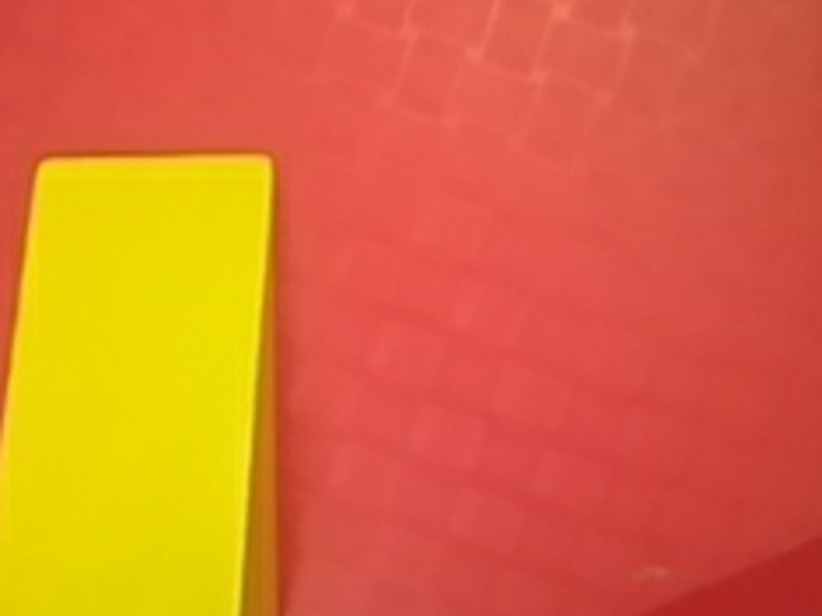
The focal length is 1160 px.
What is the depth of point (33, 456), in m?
0.149
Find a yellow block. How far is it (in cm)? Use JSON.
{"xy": [131, 593], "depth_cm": 14.8}
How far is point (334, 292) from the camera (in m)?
0.151
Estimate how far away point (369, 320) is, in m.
0.151
